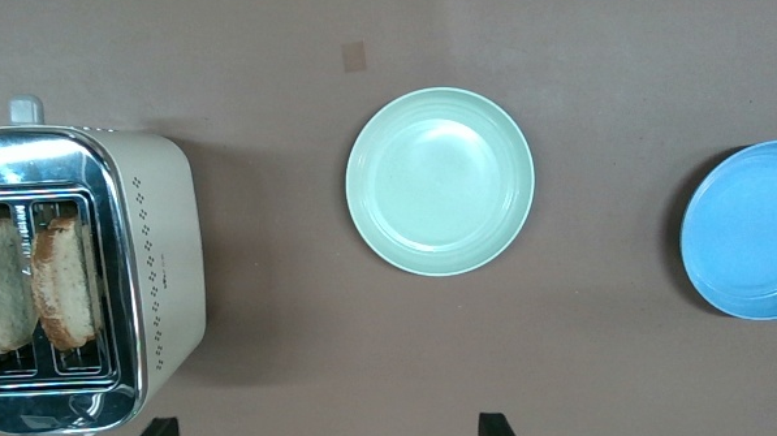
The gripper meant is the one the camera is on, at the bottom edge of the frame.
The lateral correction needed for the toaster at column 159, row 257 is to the left.
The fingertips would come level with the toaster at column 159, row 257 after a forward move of 28 centimetres.
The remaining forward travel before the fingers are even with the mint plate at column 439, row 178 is 39 centimetres.
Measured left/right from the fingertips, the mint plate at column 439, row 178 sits 9 centimetres right.
